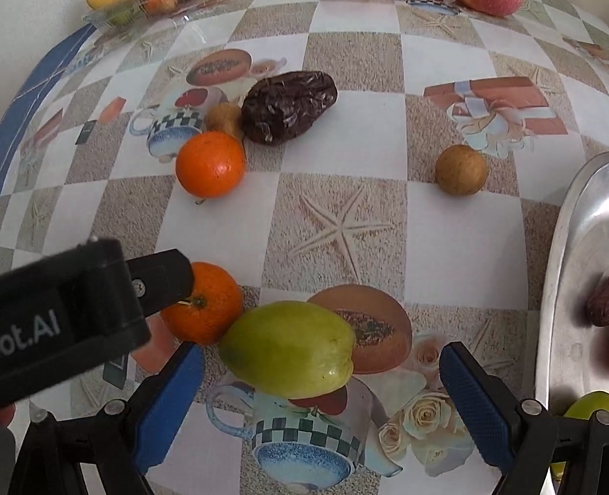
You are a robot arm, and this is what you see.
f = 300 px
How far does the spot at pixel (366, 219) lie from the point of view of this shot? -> 13.8 cm from the camera.
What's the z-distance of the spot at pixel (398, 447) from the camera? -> About 10.6 cm.
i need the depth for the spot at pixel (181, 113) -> Estimated at 17.8 cm.
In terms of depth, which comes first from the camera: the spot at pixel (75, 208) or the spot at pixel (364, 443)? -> The spot at pixel (364, 443) sits closer.
